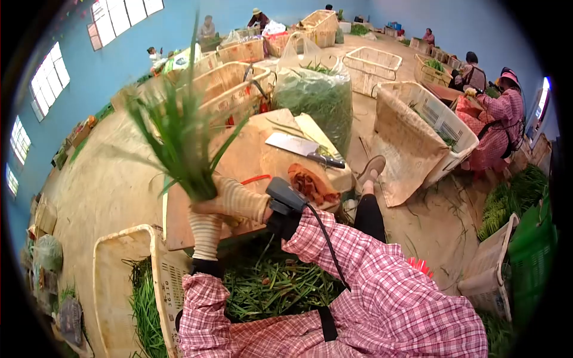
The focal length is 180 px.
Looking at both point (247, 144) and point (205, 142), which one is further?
point (247, 144)

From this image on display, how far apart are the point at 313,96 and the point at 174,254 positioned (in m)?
0.902

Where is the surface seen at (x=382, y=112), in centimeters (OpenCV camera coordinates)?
(60.9, -44.7, 97.4)

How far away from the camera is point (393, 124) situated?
0.930 metres

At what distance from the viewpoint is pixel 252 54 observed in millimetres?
2258

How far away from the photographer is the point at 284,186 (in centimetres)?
29.5

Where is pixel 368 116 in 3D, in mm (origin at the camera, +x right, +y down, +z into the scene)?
(698, -561, 1348)

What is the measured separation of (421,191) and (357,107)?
3.010 ft

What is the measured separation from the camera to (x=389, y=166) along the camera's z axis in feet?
3.304

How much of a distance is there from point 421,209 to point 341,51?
11.154 ft

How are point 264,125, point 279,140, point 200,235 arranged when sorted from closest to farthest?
point 200,235
point 279,140
point 264,125

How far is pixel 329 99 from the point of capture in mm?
785

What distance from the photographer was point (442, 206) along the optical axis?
0.837 m

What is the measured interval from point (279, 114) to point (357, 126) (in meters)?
0.780

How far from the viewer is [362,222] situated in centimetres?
77.0

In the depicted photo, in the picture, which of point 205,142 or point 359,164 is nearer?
point 205,142

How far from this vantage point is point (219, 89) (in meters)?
1.108

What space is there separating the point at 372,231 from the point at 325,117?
59.0cm

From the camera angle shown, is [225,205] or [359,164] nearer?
[225,205]

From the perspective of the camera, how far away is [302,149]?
23.83 inches

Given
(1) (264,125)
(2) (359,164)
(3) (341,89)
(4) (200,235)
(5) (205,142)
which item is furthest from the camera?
(2) (359,164)

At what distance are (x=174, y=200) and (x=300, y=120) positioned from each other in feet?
1.860

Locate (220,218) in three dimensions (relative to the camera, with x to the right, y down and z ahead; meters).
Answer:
(-0.129, 0.070, 0.344)
